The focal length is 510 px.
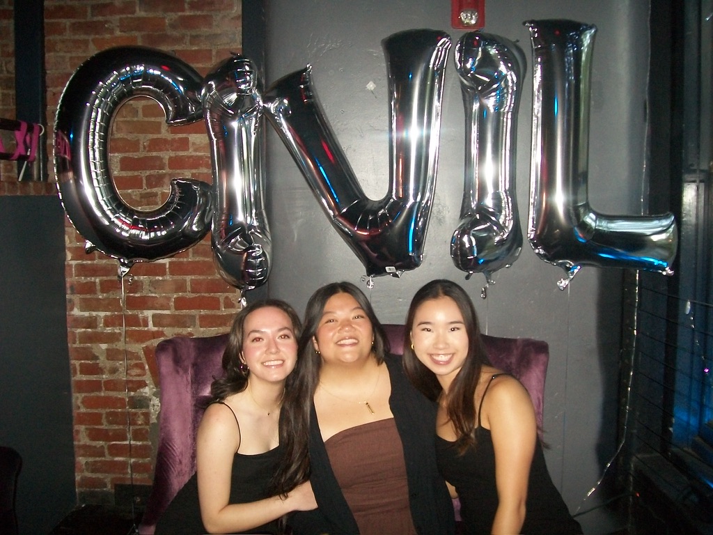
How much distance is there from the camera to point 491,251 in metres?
1.74

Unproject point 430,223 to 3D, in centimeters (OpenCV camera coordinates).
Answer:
(33, -20, 225)

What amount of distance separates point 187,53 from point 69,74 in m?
0.55

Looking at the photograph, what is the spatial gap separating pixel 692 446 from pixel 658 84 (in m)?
1.41

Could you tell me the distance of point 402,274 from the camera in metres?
2.28

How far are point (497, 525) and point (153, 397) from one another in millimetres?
1674

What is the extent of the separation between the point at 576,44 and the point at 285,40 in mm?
1181

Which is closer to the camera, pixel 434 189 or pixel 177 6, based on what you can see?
pixel 434 189

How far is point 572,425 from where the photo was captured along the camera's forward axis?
229 centimetres

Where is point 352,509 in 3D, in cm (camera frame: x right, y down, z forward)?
(-1, 77, 161)

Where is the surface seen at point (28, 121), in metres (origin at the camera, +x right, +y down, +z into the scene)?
(-1.45, -0.65, 2.26)

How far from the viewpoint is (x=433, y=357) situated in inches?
63.2

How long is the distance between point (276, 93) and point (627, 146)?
149cm

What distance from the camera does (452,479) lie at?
163cm

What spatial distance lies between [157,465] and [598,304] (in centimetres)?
191

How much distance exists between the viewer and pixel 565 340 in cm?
226

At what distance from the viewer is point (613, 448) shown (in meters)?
2.27

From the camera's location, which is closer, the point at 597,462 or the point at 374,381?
the point at 374,381

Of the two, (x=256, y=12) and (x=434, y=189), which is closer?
(x=434, y=189)

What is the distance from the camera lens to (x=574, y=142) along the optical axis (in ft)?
5.56

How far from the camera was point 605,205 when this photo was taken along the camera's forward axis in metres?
2.19
